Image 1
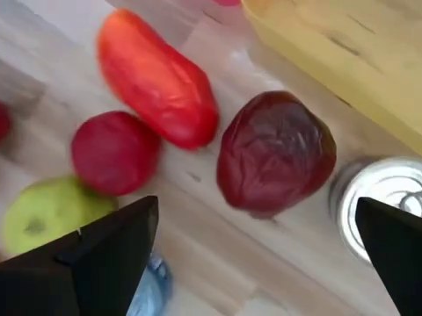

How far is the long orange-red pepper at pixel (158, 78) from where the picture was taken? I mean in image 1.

About 0.197 m.

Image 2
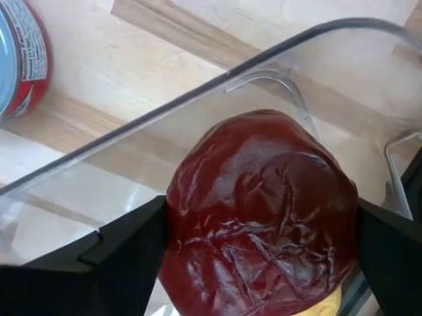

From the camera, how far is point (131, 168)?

About 0.190 m.

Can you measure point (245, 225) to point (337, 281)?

About 0.036 m.

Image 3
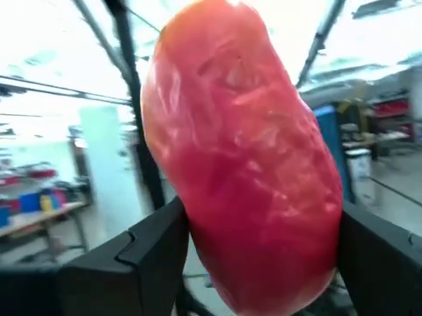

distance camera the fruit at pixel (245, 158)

About 0.079 m.

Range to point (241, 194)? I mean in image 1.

About 0.186 m.

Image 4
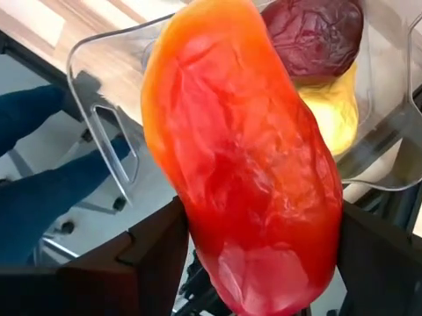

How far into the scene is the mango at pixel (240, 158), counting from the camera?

About 0.081 m.

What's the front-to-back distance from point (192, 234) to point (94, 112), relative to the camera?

About 0.144 m.

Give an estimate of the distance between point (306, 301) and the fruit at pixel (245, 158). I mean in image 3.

About 0.053 m.

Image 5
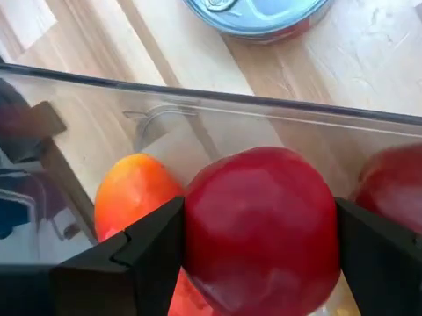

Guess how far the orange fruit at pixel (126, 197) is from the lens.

About 0.147 m.

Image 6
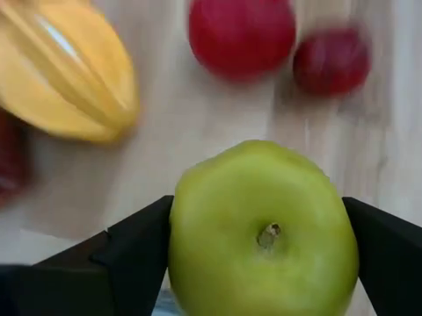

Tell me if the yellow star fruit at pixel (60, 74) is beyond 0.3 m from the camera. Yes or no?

No.

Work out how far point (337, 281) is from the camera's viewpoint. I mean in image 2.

About 0.089 m.

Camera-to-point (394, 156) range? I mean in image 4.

About 0.281 m.

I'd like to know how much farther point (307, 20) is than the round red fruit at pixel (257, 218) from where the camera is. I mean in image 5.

About 0.042 m.

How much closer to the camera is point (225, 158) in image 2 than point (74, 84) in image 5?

0.109 m.

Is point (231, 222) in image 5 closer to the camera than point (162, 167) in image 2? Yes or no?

Yes.

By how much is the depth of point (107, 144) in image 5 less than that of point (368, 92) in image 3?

4.265 m.

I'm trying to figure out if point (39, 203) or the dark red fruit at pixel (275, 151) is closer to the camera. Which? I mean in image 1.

The dark red fruit at pixel (275, 151).

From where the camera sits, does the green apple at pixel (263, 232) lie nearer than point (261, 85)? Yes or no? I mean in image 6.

Yes.

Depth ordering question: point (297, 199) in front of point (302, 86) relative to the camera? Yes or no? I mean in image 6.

Yes.

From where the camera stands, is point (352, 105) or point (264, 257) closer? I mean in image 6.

Point (264, 257).

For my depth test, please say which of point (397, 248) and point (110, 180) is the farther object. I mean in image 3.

Point (110, 180).

